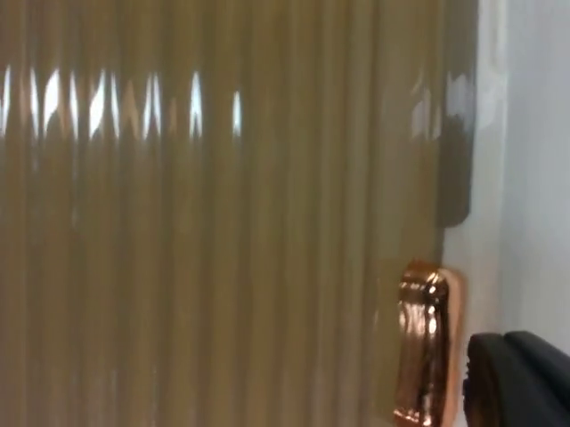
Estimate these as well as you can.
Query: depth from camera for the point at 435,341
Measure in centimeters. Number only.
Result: 14.0
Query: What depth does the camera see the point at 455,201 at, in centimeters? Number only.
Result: 15.0
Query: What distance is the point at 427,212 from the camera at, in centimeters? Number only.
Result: 14.9
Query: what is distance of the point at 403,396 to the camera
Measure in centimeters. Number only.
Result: 14.4
